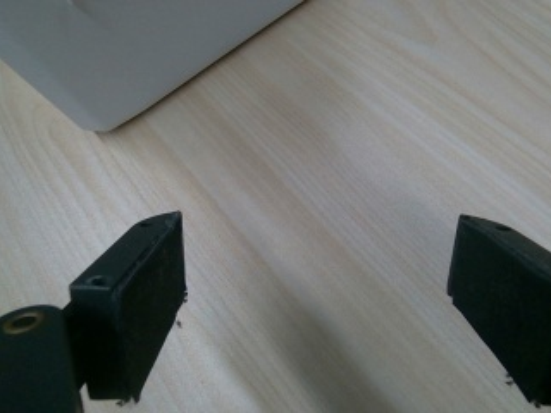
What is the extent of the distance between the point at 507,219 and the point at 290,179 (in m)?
0.09

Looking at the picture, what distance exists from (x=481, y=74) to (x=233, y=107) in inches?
4.68

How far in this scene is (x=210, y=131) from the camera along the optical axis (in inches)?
6.93

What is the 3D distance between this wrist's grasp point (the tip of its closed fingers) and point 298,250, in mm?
44

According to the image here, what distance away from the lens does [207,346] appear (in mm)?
144

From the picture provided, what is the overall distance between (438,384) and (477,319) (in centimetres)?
6.1

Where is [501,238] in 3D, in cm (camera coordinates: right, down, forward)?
(4.9, 0.7, 8.0)

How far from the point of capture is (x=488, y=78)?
0.17m

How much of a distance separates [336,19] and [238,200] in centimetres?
11.0

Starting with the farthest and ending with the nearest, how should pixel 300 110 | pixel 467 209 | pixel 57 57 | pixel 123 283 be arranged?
pixel 300 110 > pixel 467 209 > pixel 57 57 > pixel 123 283

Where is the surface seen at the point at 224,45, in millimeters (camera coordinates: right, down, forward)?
(-24, -76, 177)

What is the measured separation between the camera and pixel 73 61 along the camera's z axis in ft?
0.43

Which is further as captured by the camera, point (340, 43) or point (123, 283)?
point (340, 43)

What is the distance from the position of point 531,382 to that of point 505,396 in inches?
3.04

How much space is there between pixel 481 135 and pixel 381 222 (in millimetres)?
62

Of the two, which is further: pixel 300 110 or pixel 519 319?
pixel 300 110

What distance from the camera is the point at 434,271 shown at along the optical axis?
14.7 centimetres

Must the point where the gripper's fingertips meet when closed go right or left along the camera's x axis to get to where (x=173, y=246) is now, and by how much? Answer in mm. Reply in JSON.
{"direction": "left", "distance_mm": 35}

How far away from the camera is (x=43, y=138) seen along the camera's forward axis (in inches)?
7.18

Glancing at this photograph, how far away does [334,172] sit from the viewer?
0.540 ft

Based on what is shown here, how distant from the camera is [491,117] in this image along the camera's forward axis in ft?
0.55

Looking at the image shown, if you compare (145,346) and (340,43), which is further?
(340,43)

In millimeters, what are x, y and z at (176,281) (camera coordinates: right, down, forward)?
(-25, 19, 95)

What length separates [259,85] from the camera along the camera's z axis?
0.599 ft

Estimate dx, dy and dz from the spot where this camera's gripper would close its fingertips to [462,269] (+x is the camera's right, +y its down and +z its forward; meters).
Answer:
(0.036, 0.009, -0.020)

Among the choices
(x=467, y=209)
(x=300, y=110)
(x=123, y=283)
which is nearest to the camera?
(x=123, y=283)

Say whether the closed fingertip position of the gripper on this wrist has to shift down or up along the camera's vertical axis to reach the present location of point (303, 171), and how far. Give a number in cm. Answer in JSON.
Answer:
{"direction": "up", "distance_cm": 2.2}
